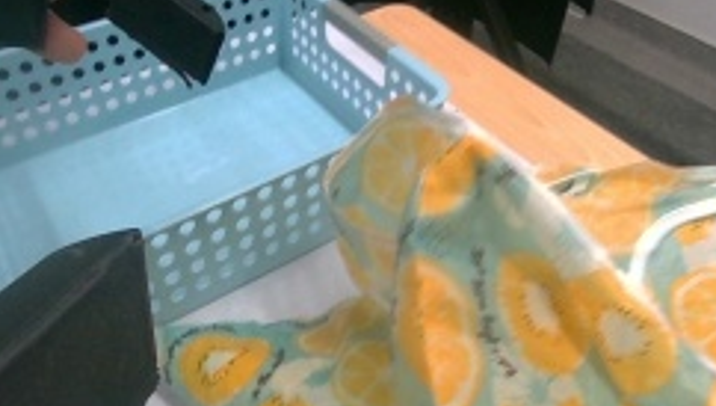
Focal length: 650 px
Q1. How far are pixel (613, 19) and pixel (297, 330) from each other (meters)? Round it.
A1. 1.76 m

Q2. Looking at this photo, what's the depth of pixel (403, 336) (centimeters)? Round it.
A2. 21 cm

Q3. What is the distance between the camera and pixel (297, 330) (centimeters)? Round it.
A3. 35 cm

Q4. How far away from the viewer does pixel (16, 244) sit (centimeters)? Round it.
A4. 42 cm

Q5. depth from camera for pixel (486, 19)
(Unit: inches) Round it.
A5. 60 in

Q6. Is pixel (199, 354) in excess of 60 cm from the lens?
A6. no

